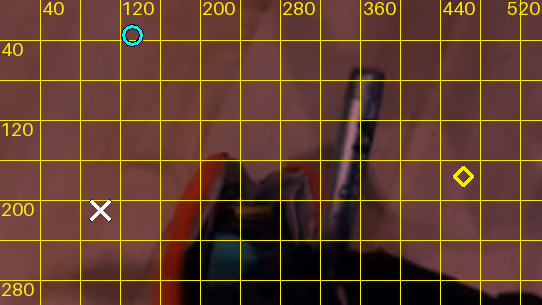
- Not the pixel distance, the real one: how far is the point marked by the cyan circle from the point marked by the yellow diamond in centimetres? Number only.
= 26.3
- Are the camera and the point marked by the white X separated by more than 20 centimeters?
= yes
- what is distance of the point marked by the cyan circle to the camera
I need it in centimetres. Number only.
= 46.0
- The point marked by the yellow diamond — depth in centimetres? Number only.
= 45.5
